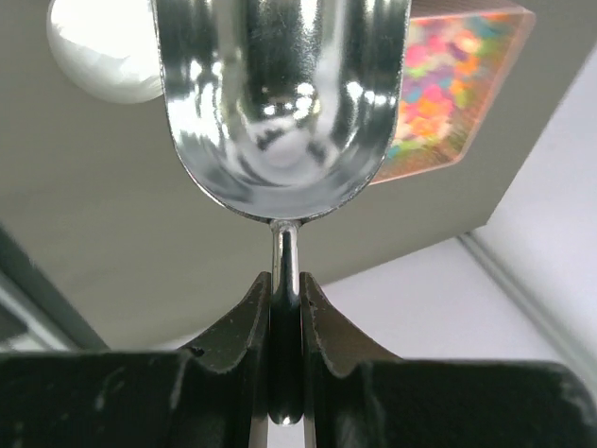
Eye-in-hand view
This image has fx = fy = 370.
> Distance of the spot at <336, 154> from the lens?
About 4.4 in
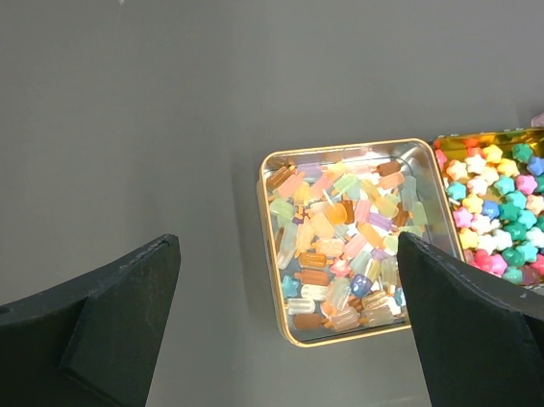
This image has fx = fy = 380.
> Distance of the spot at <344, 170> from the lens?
About 16.6 in
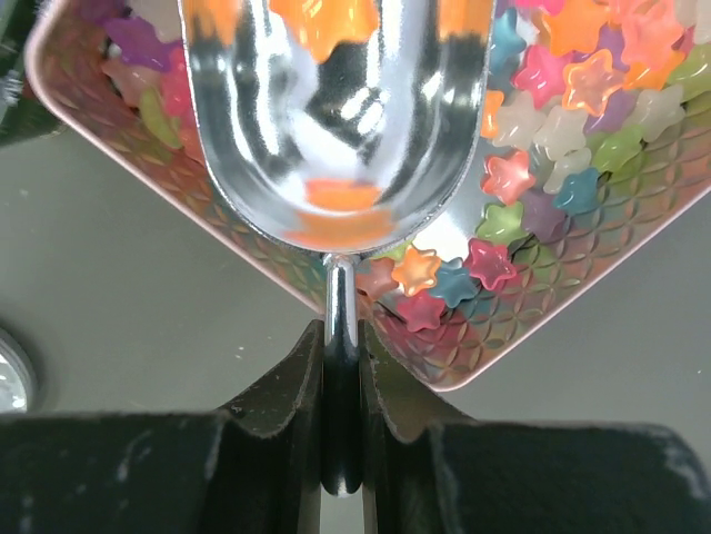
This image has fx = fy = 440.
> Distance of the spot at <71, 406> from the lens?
About 8.4 in
